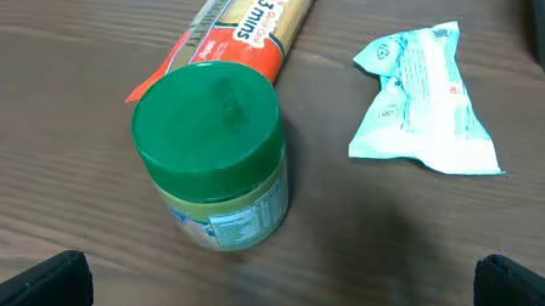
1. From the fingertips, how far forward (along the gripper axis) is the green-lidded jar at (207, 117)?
about 0.086 m
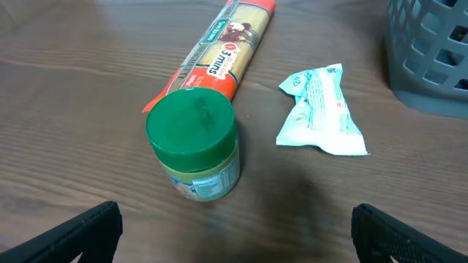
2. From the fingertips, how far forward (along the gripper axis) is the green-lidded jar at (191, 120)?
about 0.086 m
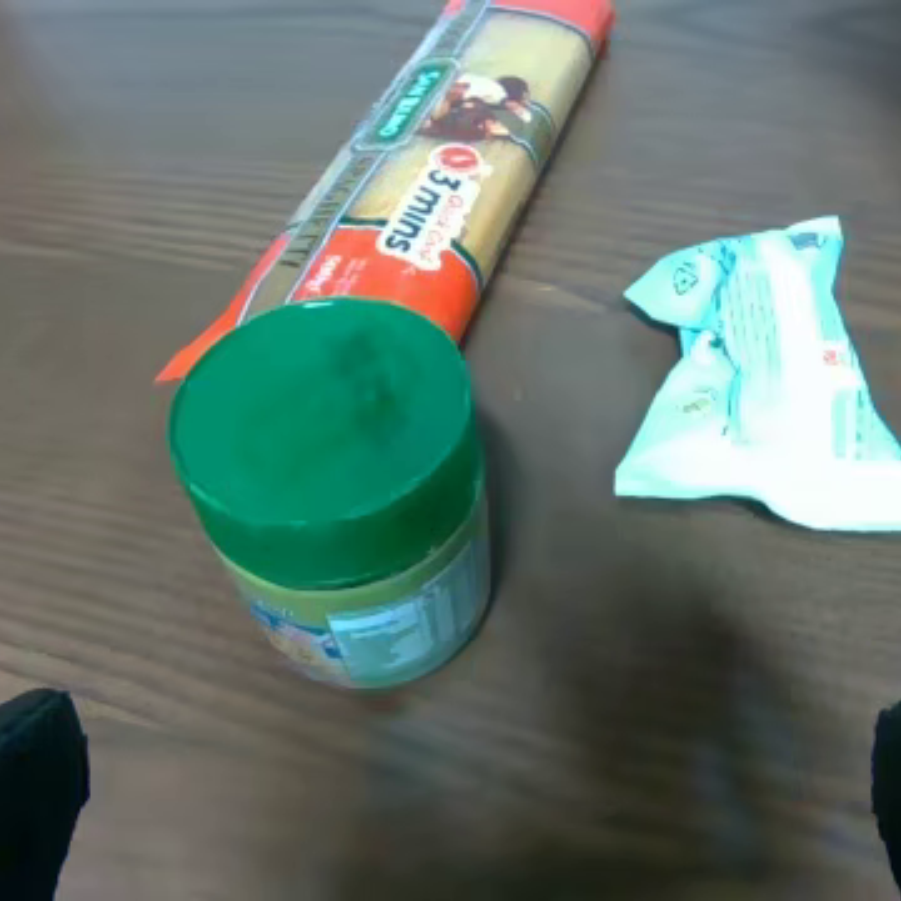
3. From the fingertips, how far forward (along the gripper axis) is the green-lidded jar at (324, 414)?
about 0.086 m
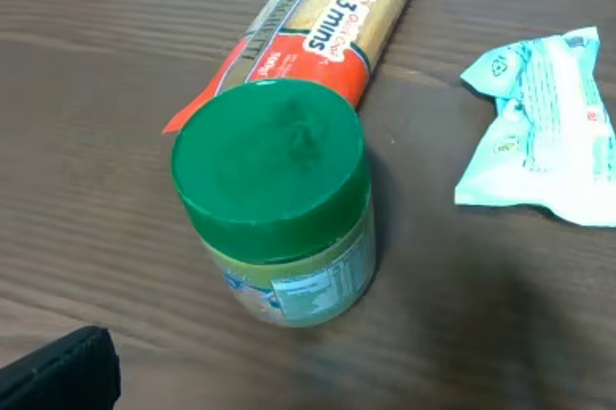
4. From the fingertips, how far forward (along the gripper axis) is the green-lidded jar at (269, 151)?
about 0.086 m
